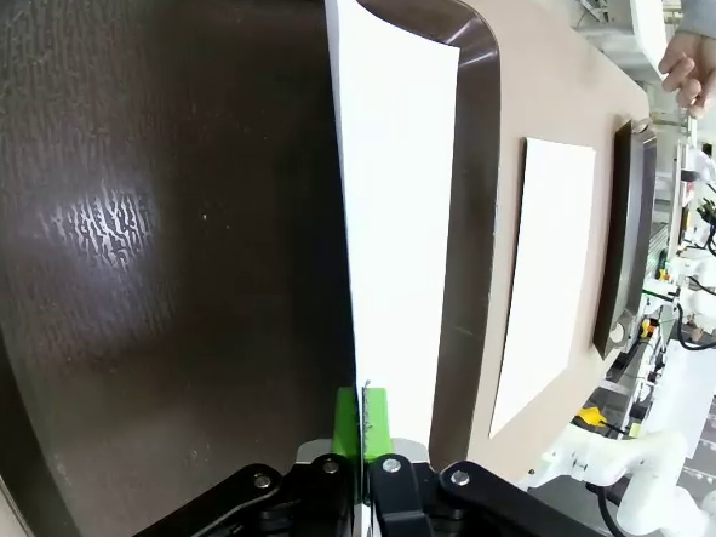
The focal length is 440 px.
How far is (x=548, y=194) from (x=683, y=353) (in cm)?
223.7

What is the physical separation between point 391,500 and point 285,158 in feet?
0.472

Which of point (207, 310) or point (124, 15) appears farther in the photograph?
point (207, 310)

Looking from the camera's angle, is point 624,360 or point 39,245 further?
point 624,360

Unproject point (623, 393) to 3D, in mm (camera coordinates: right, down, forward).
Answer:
(1540, 710, 2143)

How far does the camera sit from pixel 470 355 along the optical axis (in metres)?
0.300

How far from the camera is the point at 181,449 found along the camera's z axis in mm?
173

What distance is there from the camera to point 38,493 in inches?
4.70

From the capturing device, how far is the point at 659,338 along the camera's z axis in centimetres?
205.3

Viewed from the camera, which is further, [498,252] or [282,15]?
[498,252]

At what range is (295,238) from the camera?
0.197 m

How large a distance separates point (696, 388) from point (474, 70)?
2.460 meters

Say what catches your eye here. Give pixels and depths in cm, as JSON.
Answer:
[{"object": "tray floor", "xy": [147, 252], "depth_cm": 14.9}, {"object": "paper", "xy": [394, 203], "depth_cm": 22.4}]

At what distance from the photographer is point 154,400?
162mm

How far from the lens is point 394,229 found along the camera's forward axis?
229 mm

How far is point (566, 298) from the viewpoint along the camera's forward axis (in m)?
0.495

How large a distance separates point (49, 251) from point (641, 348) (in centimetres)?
266.8

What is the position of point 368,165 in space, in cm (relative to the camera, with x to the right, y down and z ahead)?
(0.5, -4.9, 20.7)
